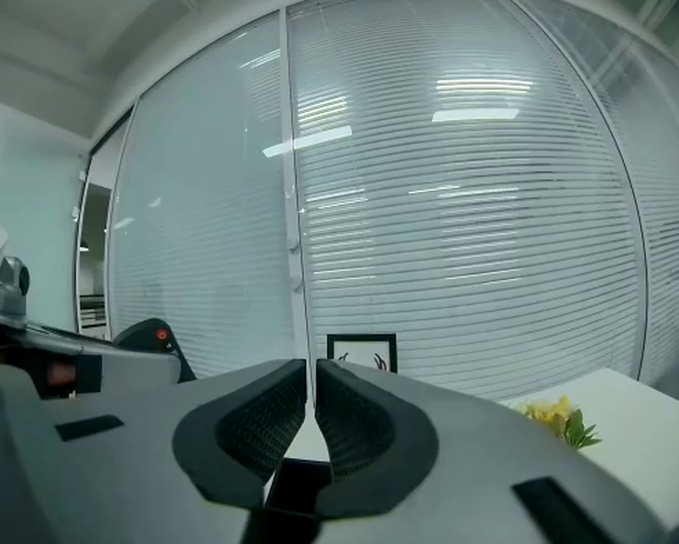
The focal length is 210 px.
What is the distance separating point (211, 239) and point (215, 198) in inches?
5.42

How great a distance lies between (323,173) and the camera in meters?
0.50

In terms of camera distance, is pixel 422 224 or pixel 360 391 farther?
pixel 422 224

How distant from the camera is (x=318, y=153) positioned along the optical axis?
0.50 metres

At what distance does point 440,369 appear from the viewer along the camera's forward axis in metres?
0.44

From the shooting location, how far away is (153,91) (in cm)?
72.2

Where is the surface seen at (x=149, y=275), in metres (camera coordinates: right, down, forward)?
(-0.757, 0.023, 0.638)

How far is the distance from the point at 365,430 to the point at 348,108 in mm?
665

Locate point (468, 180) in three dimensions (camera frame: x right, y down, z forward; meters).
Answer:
(0.312, -0.212, 0.439)

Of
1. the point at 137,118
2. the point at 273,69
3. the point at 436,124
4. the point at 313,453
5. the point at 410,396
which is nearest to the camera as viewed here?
the point at 410,396

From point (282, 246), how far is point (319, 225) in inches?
4.43

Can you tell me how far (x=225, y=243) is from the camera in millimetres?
560

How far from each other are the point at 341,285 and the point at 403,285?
0.463ft

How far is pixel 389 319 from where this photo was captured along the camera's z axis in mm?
469

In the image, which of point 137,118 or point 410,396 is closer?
point 410,396

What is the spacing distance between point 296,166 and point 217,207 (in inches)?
11.33

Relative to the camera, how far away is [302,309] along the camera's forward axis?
0.49 metres

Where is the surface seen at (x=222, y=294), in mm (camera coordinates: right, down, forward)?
(-344, 71, 559)

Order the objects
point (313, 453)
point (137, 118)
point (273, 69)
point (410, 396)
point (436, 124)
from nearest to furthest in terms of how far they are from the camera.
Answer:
1. point (410, 396)
2. point (313, 453)
3. point (436, 124)
4. point (273, 69)
5. point (137, 118)

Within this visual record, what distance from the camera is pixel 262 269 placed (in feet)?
1.75

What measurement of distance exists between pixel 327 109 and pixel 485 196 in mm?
475

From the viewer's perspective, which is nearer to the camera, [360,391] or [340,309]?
[360,391]

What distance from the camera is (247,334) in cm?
54.0
